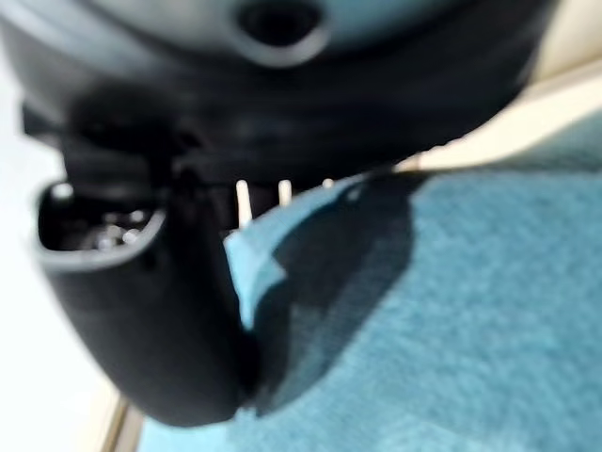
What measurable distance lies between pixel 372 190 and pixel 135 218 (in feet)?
0.196

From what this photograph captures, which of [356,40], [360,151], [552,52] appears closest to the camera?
[356,40]

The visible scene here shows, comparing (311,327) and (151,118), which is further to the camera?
(311,327)

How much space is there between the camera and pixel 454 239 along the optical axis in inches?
2.39

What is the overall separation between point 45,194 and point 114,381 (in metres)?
0.053

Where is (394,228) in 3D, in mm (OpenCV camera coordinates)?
(23, -2, 70)

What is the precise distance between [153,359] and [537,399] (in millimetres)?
82

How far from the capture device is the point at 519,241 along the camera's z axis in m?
0.054

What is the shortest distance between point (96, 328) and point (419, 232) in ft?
0.259

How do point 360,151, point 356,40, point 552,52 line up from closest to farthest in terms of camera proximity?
point 356,40 < point 360,151 < point 552,52

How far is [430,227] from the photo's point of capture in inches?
2.54

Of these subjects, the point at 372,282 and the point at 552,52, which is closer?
the point at 372,282

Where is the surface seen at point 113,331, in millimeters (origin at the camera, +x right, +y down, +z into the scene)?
(-44, 23, 67)

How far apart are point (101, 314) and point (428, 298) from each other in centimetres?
7.2

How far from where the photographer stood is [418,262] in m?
0.064

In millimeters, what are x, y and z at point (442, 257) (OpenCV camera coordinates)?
(31, 5, 61)

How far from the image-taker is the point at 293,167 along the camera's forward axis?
0.067m

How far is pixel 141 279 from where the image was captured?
6.1 cm

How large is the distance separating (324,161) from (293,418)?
0.223 ft

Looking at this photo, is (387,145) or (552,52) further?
(552,52)

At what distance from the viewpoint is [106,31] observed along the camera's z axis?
0.041 meters

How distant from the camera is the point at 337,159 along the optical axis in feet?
0.210

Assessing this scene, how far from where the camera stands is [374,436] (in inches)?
2.40
